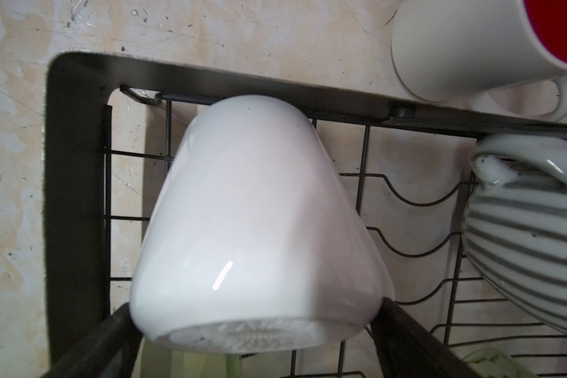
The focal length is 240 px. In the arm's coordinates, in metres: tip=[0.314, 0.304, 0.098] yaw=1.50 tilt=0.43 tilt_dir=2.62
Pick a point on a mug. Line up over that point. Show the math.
Mug: at (484, 33)
Going straight down, the gripper lands at: (254, 322)
Offset right in the picture ≈ 0.118 m
Offset up in the picture ≈ 0.120 m
Picture right, in the arm's axes = (cos(yaw), sin(yaw)) = (cos(1.50), sin(1.50)) = (0.071, 0.997)
Picture up, in the arm's axes = (-sin(yaw), cos(yaw)) = (-0.997, 0.071)
Move = offset right × picture right + offset up × picture up = 0.118 × (0.071, 0.997) + 0.120 × (-0.997, 0.071) = (-0.111, 0.126) m
Target = tip + move = (0.314, 0.304) + (-0.111, 0.126) = (0.203, 0.430) m
Length of the move = √((-0.111)² + 0.126²) = 0.168 m
Lined up to begin with (within 0.02 m)? 0.168 ≥ 0.02, so no
